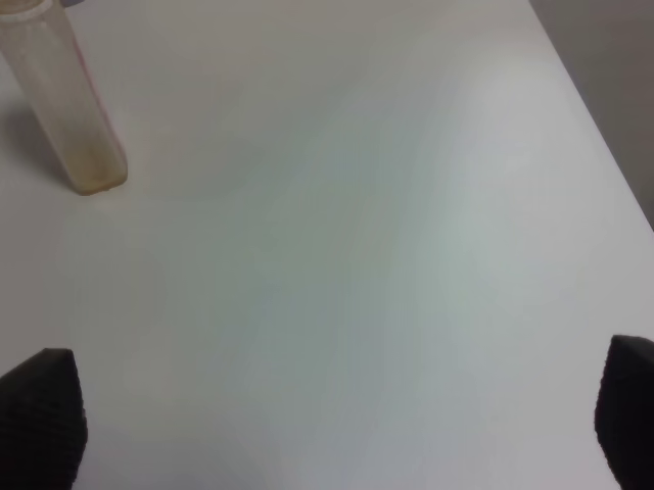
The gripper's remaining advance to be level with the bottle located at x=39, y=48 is 28.3 cm.
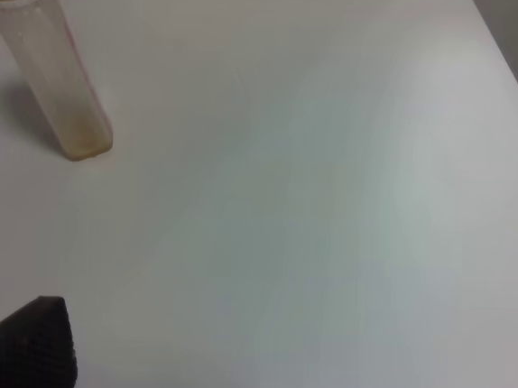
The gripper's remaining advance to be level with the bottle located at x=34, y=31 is 28.3 cm.
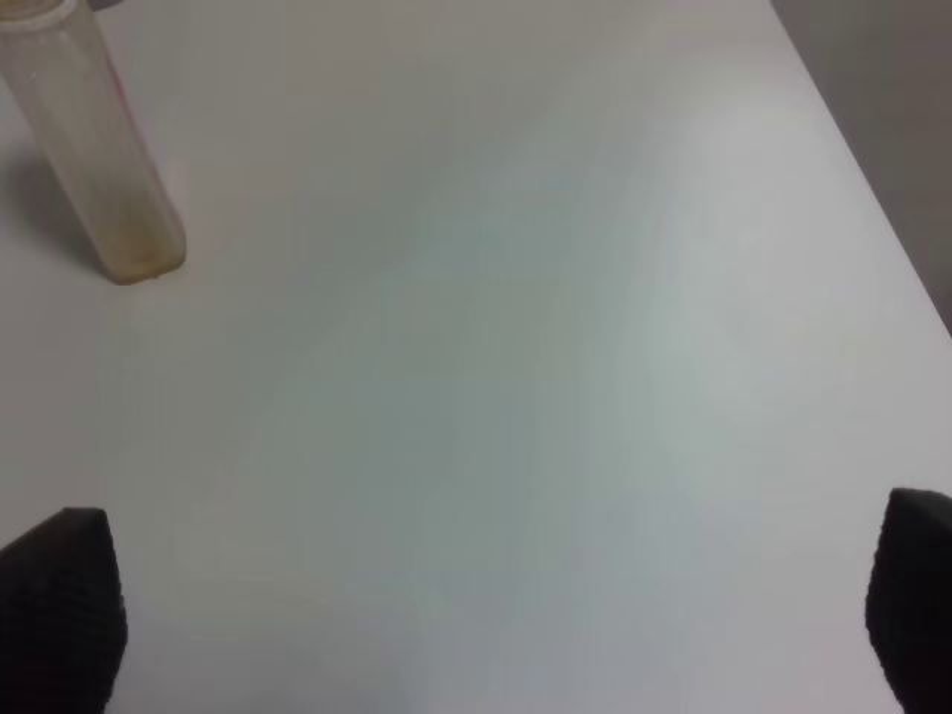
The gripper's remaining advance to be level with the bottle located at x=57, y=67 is 28.2 cm.
